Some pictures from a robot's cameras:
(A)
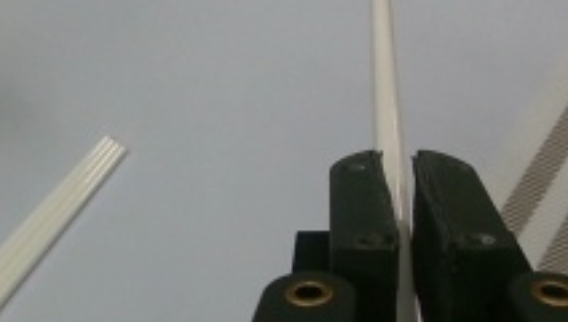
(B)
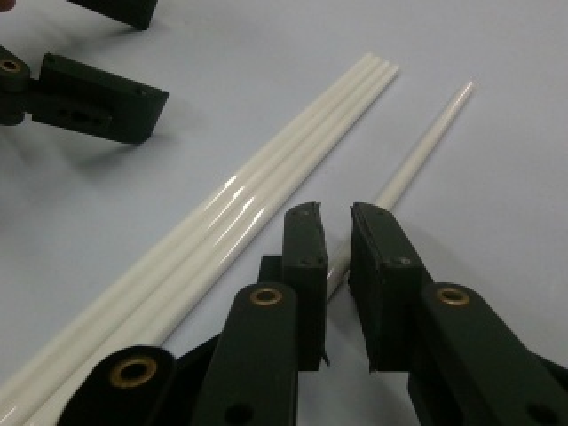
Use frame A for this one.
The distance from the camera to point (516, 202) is 22 cm.
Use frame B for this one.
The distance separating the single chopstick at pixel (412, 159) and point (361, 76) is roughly 4 cm.
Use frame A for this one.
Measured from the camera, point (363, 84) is 28 cm away.
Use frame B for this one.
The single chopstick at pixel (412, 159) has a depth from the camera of 13 cm.
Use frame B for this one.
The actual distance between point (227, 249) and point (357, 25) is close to 12 cm.
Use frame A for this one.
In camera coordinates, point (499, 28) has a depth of 27 cm.
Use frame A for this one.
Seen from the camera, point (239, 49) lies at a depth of 32 cm.
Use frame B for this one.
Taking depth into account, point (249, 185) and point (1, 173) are 11 cm apart.
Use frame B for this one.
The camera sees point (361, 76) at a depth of 15 cm.
